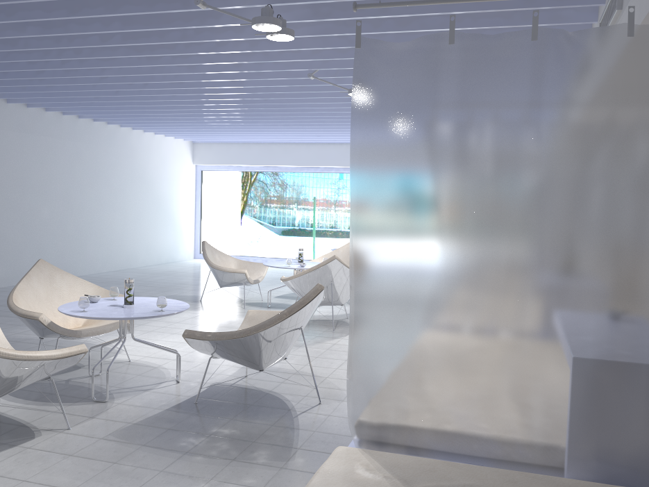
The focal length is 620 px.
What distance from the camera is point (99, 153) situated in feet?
33.2

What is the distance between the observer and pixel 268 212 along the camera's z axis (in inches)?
569

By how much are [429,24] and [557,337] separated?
2747 mm

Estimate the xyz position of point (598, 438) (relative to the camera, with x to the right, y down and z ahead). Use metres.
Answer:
(0.92, 0.65, 2.04)

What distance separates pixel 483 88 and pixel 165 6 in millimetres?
2612

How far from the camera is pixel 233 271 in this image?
281 inches

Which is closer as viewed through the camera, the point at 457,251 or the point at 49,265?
the point at 457,251

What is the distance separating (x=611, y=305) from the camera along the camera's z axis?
201 centimetres

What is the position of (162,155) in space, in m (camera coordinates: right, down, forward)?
(-3.12, -1.68, 11.87)

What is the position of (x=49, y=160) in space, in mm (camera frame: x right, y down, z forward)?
(-4011, -1206, 9055)

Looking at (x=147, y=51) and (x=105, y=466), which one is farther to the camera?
(x=147, y=51)

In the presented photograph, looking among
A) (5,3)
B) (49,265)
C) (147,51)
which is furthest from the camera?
(147,51)

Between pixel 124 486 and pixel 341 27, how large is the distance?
323 cm

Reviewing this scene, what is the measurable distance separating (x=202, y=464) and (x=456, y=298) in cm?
155

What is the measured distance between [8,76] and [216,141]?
6.35 m

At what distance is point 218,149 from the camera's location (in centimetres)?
1279

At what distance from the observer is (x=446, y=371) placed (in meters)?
2.18

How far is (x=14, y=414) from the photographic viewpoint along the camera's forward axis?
3531 millimetres

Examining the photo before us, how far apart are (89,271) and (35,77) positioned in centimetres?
429

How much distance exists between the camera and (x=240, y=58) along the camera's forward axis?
535cm

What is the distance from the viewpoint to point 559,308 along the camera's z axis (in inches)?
82.3

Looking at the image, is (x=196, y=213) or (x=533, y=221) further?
(x=196, y=213)

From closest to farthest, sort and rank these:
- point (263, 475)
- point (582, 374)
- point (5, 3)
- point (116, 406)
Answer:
point (582, 374) < point (263, 475) < point (116, 406) < point (5, 3)
